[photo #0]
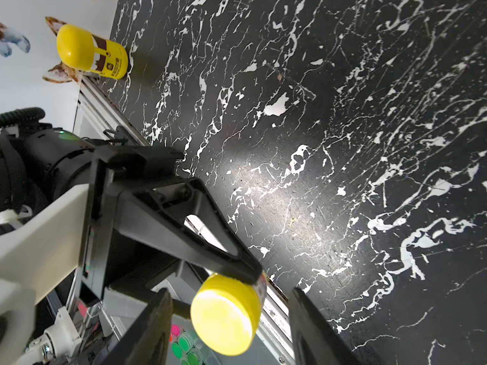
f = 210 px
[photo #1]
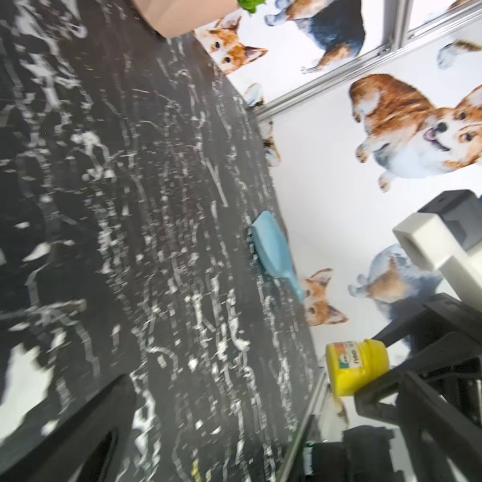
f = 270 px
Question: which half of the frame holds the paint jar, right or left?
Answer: Right.

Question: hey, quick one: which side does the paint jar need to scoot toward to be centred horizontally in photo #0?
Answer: Right.

